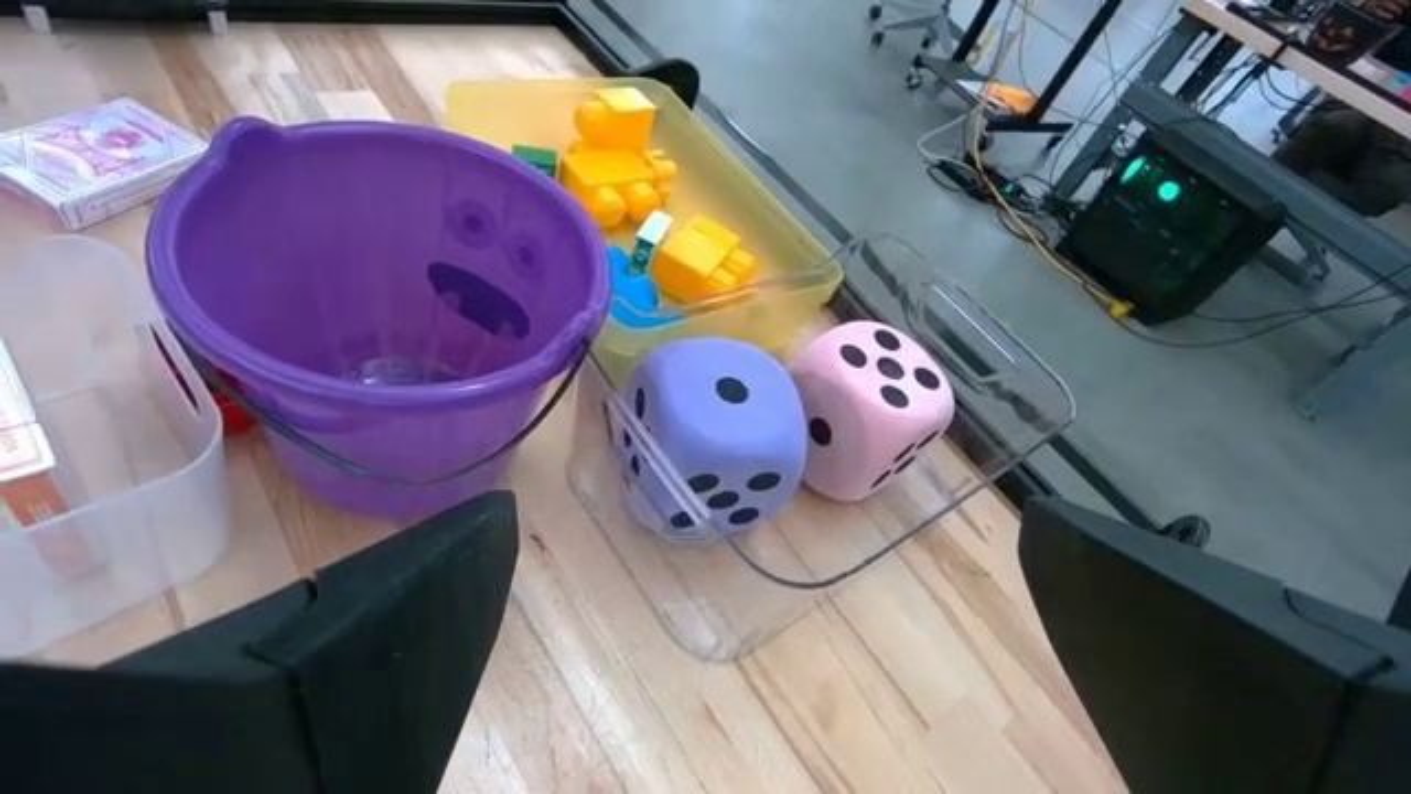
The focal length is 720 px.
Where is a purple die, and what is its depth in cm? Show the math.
Position in the image: (713, 395)
Endpoints: (619, 450), (803, 421)
Size in pixels = √((803 - 619)² + (450 - 421)²) = 186 px
True size ≈ 9.2 cm
Depth = focal length × true size / size in pixels = 720 × 9.2 / 186 = 35.6 cm
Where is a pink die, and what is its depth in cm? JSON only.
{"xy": [874, 389], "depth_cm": 39.4}
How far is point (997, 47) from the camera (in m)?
3.19
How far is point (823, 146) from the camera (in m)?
2.75
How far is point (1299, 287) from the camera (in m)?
3.13
